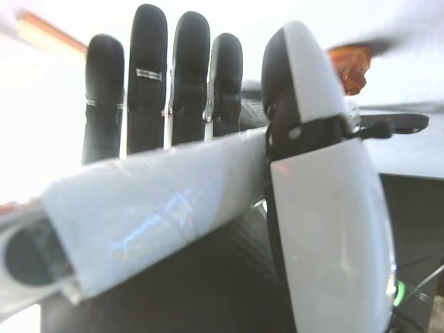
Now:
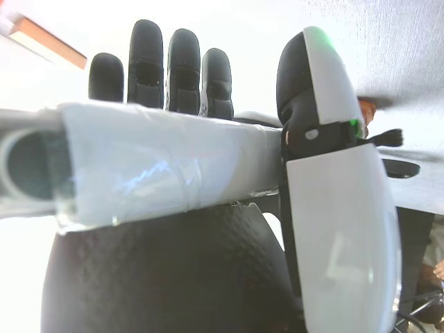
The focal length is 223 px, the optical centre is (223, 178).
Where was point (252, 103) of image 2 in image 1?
[250, 72]
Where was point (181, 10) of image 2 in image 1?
out of view
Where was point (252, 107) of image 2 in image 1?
[251, 77]
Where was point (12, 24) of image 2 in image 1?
[17, 22]
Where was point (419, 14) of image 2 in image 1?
out of view
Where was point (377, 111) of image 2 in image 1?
[373, 57]
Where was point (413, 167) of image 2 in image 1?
[423, 119]
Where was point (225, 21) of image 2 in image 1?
out of view
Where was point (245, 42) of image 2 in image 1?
[233, 2]
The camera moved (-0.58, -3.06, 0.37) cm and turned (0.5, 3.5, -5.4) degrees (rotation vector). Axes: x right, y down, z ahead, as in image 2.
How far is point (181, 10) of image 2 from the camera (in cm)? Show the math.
Match in image 1: out of view, so can't triangulate
Depth by eye ≈ 13.9 cm
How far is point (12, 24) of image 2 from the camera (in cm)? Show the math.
Match in image 1: (17, 22)
Lens distortion: too large to triangulate
Depth by eye ≈ 19.2 cm
